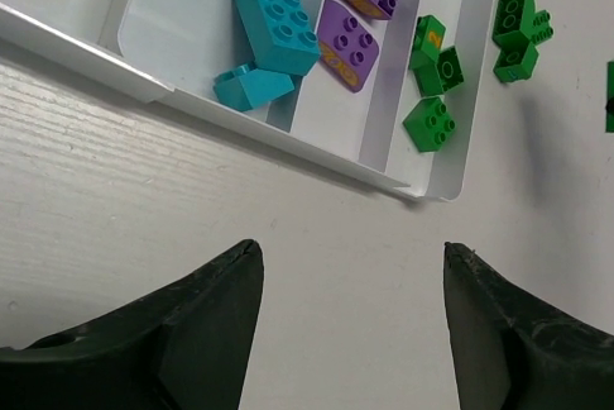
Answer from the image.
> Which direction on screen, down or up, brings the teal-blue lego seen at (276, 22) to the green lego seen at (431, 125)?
Down.
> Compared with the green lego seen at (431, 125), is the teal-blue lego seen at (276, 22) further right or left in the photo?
Left.
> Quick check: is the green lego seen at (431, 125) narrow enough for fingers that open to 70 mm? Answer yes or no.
Yes.
